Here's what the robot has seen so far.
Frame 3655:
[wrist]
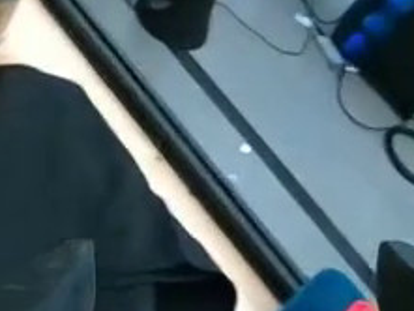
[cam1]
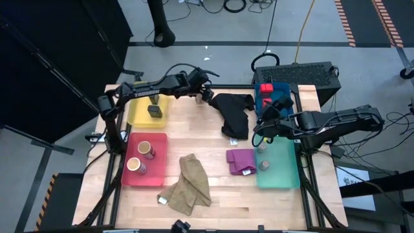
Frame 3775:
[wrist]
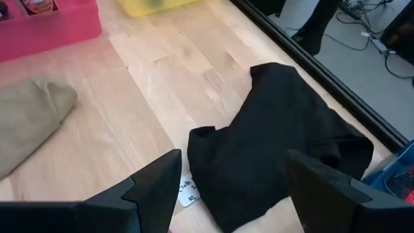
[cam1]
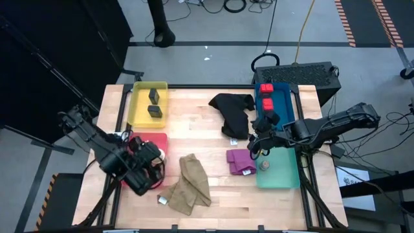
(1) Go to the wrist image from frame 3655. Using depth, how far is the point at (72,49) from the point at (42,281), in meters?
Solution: approx. 0.42m
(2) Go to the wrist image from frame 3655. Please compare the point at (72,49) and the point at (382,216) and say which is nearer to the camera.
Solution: the point at (72,49)
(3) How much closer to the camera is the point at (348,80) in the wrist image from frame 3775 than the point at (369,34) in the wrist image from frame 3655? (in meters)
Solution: 0.77m
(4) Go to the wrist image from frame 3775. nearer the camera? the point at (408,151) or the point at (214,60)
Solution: the point at (408,151)
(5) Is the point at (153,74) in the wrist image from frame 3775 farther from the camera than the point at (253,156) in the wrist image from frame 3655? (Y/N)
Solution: N
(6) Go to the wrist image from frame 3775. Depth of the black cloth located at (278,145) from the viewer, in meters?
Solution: approx. 0.30m
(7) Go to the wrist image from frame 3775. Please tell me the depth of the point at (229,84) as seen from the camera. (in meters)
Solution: approx. 0.40m
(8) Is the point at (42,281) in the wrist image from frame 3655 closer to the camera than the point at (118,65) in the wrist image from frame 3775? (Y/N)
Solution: Y
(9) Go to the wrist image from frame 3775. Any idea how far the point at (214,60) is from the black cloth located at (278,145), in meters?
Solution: approx. 0.21m
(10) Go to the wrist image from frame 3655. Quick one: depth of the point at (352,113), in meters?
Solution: approx. 2.32m
